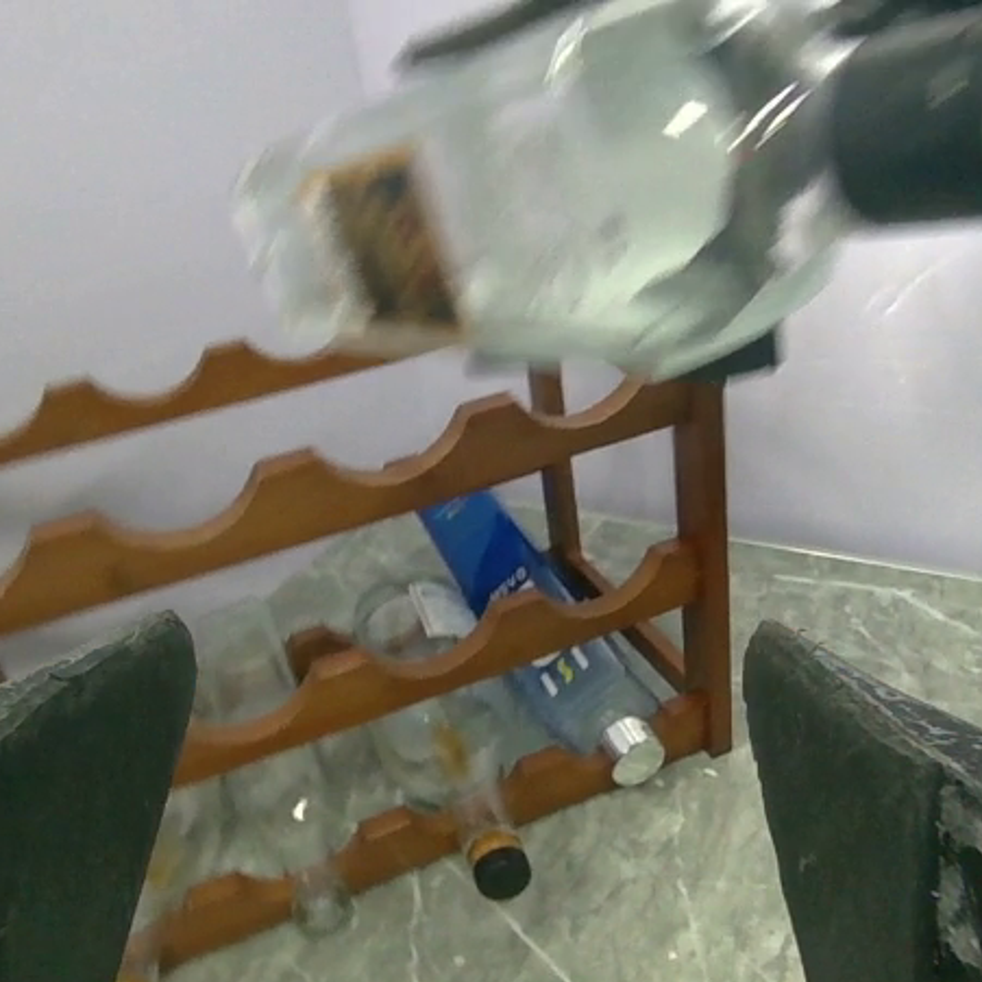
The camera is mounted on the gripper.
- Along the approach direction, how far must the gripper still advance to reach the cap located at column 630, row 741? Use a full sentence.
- To be level with the cap located at column 630, row 741, the gripper must still advance 16.4 centimeters.
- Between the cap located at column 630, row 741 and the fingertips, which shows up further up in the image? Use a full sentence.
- The fingertips are further up in the image.
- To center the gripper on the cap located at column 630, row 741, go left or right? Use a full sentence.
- From the hand's current position, the cap located at column 630, row 741 is to the right.
